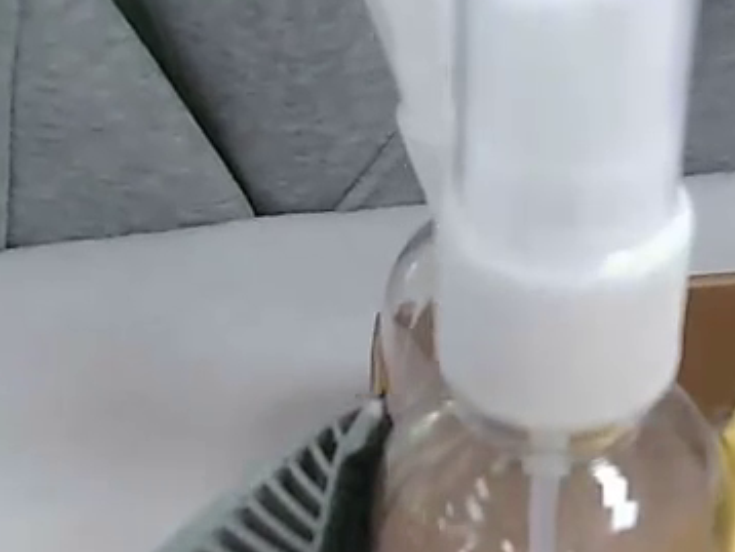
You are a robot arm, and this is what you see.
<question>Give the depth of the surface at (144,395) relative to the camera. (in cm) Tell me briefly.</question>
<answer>Looks like 27.9 cm.</answer>
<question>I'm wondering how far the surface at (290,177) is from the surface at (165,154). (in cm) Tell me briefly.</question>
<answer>About 4.2 cm apart.</answer>
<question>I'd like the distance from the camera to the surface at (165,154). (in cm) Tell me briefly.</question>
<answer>Roughly 31.1 cm from the viewpoint.</answer>
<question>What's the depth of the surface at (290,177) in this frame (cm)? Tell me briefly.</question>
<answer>I'd say 32.8 cm.</answer>
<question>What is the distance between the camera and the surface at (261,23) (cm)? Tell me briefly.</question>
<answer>28.5 cm.</answer>
